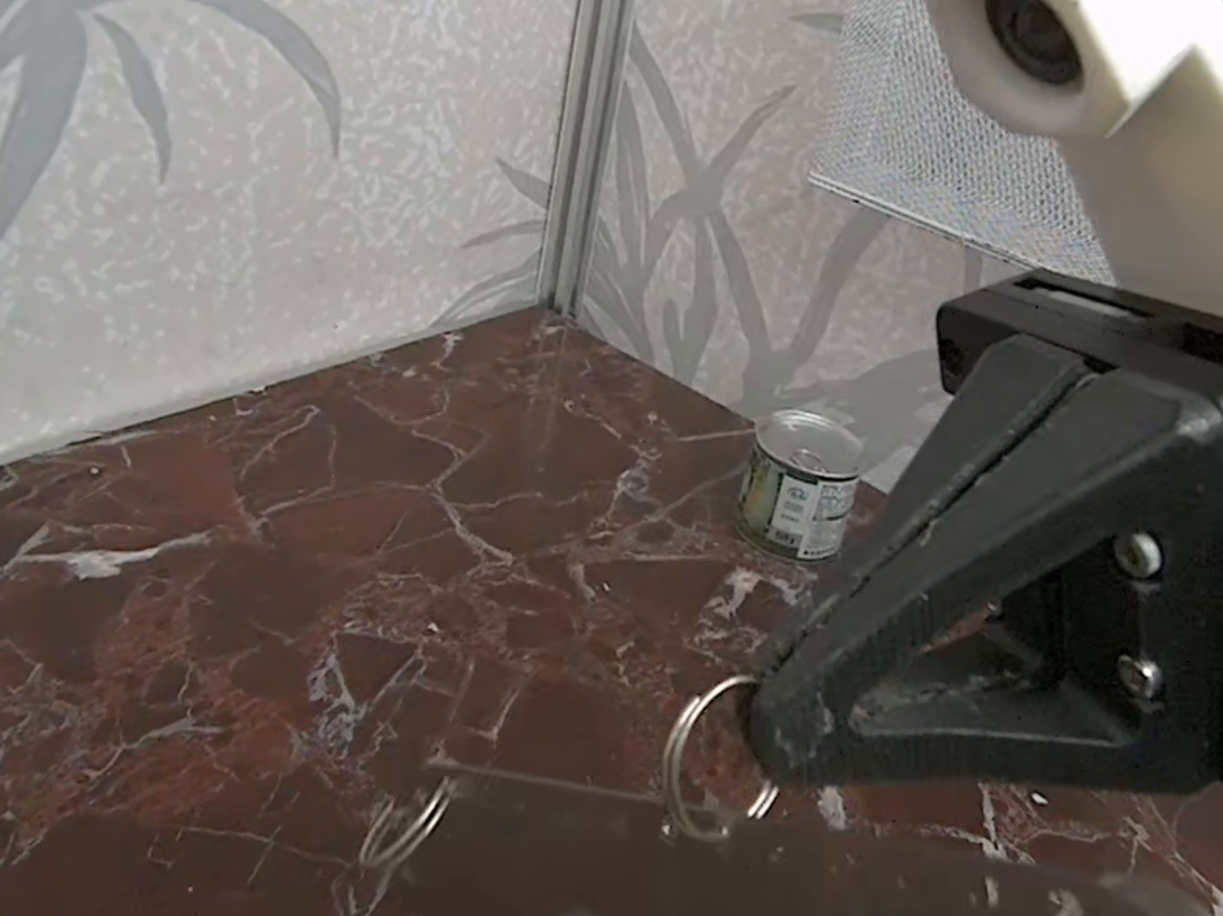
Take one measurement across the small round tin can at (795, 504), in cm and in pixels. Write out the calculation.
True size ≈ 8.9 cm
Opposite edges: (784, 556), (816, 413)
Size in the image = sqrt((816 - 784)^2 + (556 - 413)^2) = 147 px
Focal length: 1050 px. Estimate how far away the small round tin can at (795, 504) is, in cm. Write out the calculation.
Depth = focal length * true size / size in the image = 1050 * 8.9 / 147 = 63.6 cm
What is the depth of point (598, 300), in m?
0.970
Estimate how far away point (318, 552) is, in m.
0.566
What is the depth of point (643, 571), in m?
0.619
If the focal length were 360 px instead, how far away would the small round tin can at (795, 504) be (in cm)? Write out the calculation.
Depth = focal length * true size / size in the image = 360 * 8.9 / 147 = 21.8 cm
